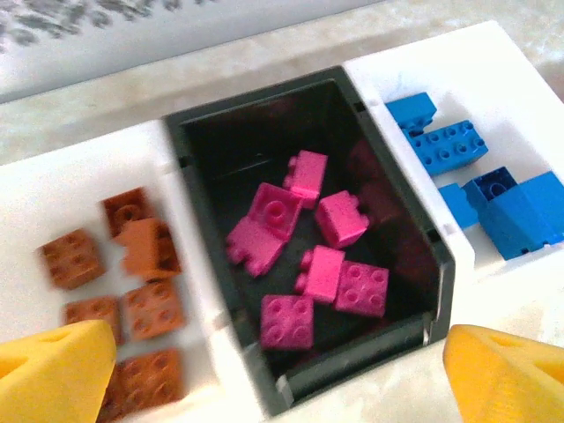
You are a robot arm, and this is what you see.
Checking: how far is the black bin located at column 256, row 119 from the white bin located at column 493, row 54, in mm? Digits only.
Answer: 175
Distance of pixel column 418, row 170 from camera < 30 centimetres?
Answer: yes
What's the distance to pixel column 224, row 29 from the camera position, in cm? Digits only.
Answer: 33.0
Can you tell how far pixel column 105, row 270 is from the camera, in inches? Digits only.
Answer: 9.6
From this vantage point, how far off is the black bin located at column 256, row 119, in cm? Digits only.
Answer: 22.5
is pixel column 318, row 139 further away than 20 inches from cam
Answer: no
